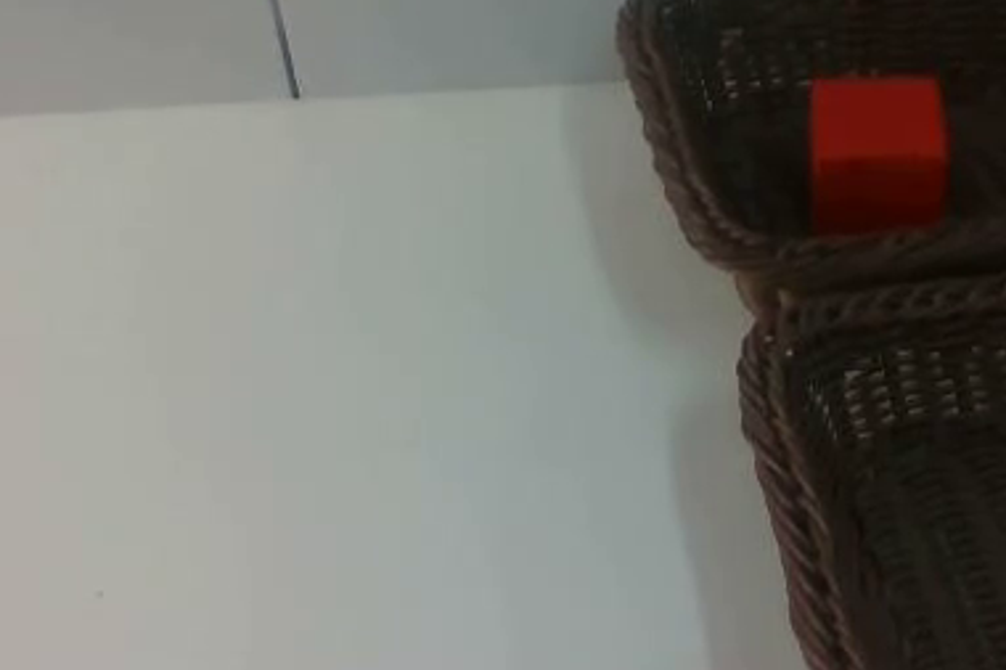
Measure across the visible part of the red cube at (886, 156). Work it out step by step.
Physical size: about 5.0 cm
Edge pixels: (811, 156), (946, 156)
Size in the image = 946 - 811 = 135 px
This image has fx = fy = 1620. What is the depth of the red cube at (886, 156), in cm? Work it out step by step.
Depth = focal length * physical size / size in the image = 1620 * 5.0 / 135 = 60.0 cm
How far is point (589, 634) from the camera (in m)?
0.526
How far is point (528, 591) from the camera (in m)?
0.538
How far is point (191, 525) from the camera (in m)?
0.558
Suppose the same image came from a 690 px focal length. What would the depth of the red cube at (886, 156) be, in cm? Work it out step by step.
Depth = focal length * physical size / size in the image = 690 * 5.0 / 135 = 25.6 cm
